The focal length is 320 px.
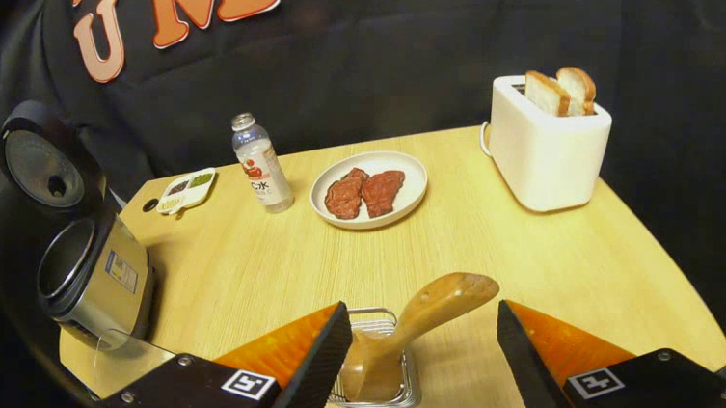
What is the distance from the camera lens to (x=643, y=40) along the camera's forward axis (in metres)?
0.382

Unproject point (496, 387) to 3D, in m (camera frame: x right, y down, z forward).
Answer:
(0.110, 0.200, 0.224)

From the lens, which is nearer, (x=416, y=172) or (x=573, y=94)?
(x=573, y=94)

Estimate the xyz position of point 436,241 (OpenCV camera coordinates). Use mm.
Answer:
(94, 57, 397)

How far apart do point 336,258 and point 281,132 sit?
435 millimetres

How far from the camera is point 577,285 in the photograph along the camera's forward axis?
0.280 meters

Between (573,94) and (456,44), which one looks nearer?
(573,94)

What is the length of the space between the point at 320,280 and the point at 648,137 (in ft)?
2.519

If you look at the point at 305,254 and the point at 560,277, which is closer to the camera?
the point at 560,277

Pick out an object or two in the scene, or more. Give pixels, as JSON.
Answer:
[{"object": "wire chopstick holder", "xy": [411, 397]}, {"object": "wooden spoon", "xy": [416, 330]}]

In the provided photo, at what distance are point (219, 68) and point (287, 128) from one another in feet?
0.781

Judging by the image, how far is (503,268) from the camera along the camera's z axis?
334 millimetres

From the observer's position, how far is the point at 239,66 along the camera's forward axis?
1.955 ft

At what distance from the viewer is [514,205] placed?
410mm

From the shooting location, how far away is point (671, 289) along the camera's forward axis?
215mm

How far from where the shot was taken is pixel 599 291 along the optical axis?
262 millimetres

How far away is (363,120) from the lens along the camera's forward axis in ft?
2.218

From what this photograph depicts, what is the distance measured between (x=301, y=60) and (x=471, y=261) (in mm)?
547
